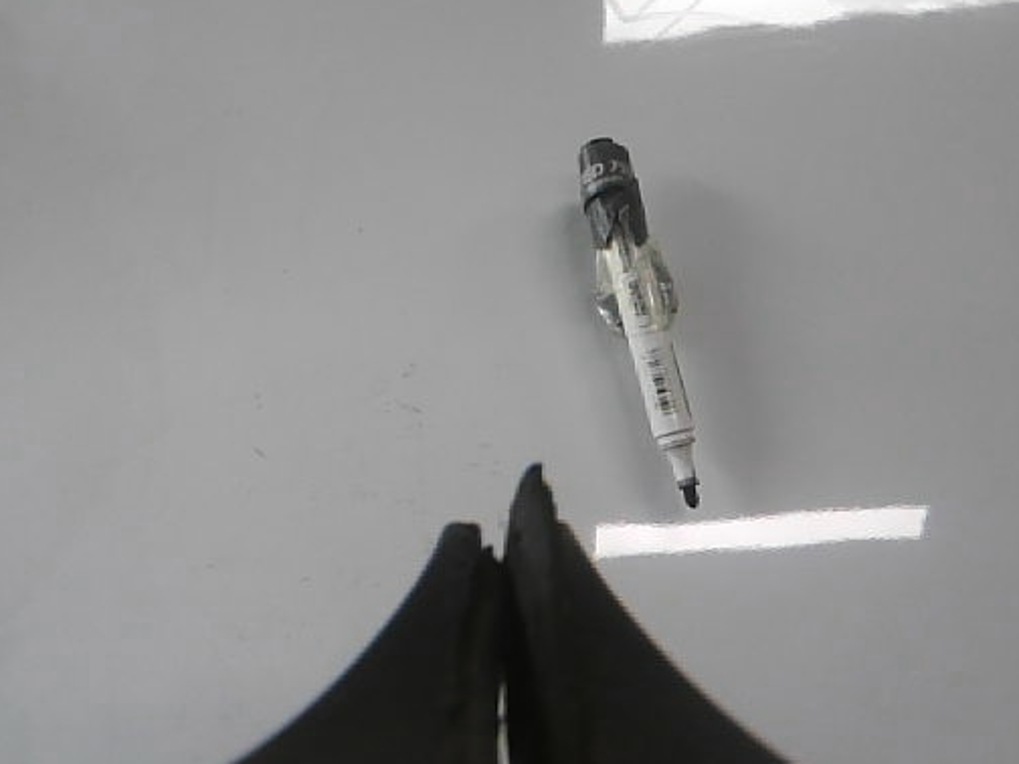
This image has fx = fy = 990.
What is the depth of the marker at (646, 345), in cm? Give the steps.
True span ≈ 13.3 cm
Edge pixels: (596, 141), (686, 502)
Span in the image = √((686 - 596)² + (502 - 141)²) = 372 px
Depth = focal length × true span / span in the image = 990 × 13.3 / 372 = 35.4 cm
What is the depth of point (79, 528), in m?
0.362
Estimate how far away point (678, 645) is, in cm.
34.9
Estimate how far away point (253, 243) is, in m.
0.387
